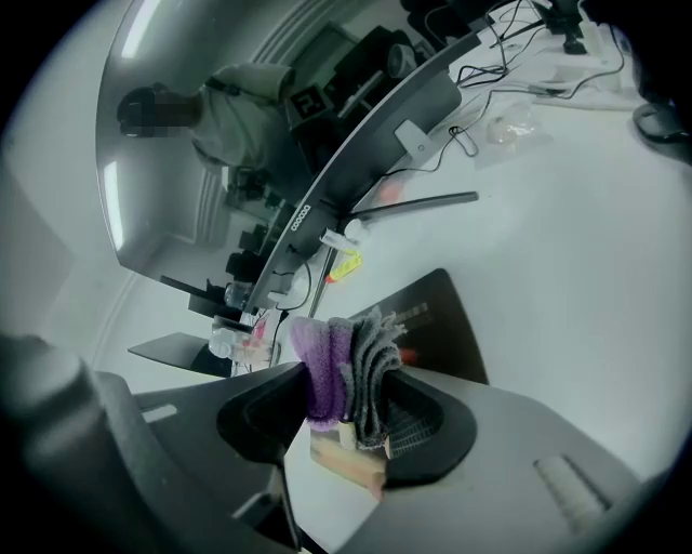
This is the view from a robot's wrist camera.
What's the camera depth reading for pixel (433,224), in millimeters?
roughly 162 mm
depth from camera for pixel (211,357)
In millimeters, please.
roughly 463 mm
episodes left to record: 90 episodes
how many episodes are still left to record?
90 episodes
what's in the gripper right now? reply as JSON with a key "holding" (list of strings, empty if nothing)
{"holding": ["purple cloth", "grey cloth"]}
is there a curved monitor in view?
yes, there is
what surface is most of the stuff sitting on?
a white desk
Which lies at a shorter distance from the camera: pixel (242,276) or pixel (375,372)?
pixel (375,372)
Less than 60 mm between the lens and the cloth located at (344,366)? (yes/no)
no
